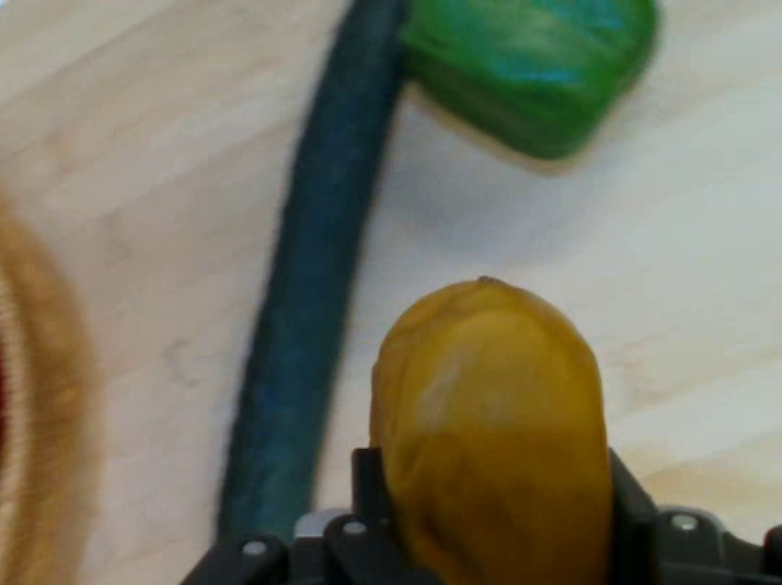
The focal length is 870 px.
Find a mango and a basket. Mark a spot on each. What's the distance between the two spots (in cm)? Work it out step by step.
Mango: at (495, 453), depth ≈ 15.0 cm
Basket: at (20, 430), depth ≈ 31.2 cm
Difference in the image plane ≈ 13.8 cm
Depth difference = 31.2 - 15.0 = 16.2 cm
Straight-line distance = √(difference in the image plane² + depth difference²) = √(13.8² + 16.2²) = 21.3 cm
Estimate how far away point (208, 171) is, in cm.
38.2
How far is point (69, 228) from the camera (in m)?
0.400
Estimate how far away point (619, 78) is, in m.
0.295
